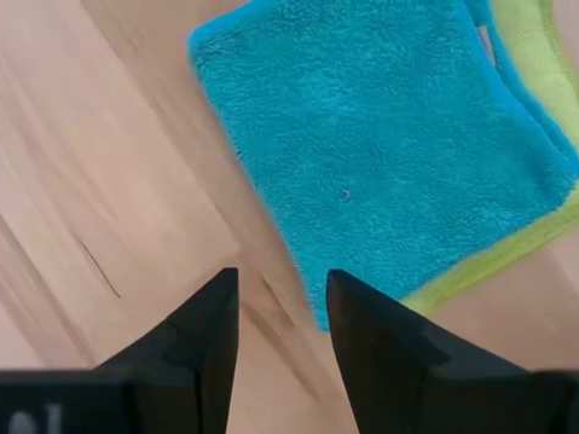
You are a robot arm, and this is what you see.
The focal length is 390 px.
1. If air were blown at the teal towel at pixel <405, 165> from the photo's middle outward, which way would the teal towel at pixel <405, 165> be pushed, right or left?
right
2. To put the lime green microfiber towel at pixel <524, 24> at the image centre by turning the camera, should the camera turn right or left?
right
